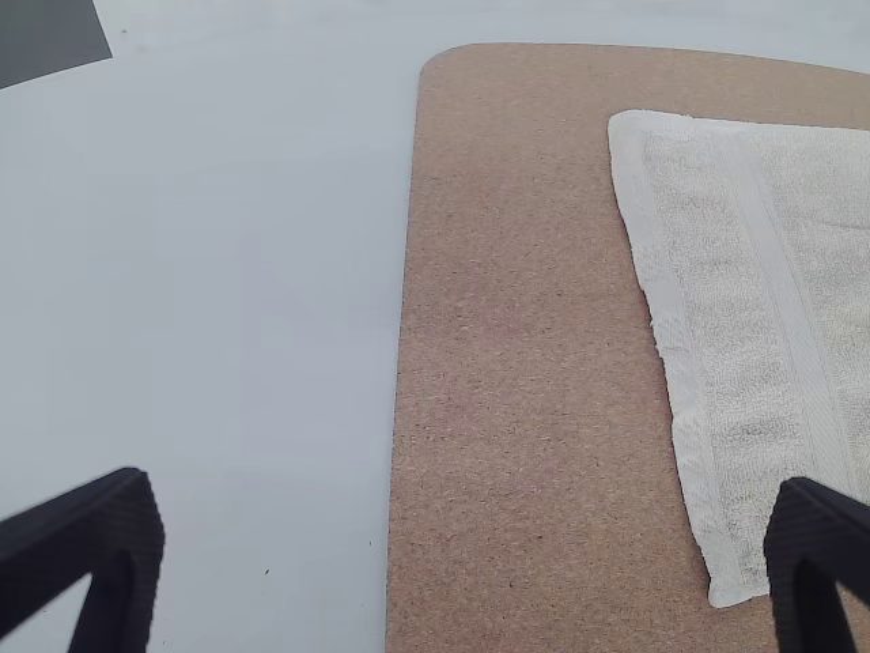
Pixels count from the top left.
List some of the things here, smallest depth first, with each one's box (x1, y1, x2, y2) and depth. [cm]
- brown cork board: [387, 45, 870, 653]; 29.4 cm
- white towel: [609, 112, 870, 607]; 36.0 cm

